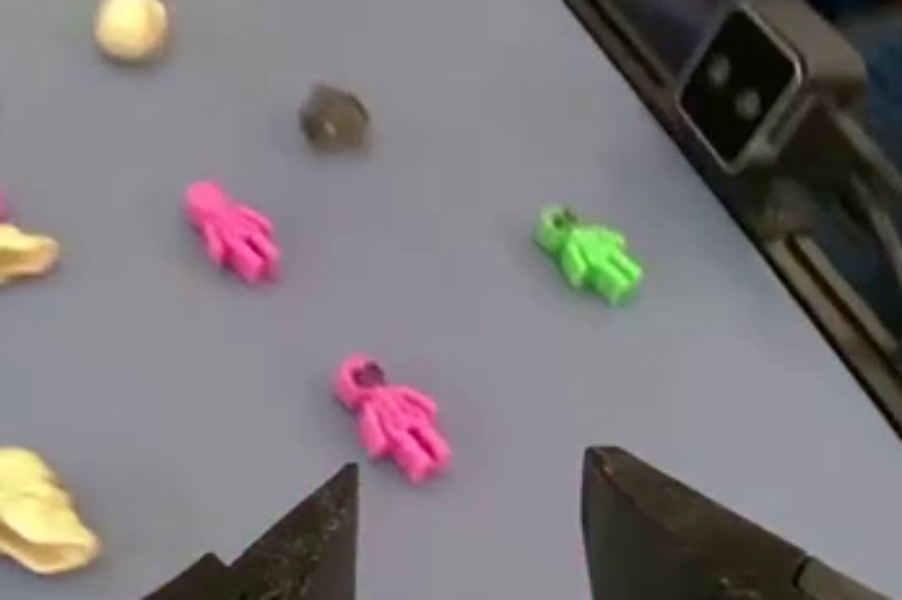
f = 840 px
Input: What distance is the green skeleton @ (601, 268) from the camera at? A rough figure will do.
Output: Approx. 247 millimetres
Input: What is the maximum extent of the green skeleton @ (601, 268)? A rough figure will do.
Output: Approx. 34 millimetres
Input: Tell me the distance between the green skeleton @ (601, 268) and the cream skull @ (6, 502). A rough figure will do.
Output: Approx. 169 millimetres
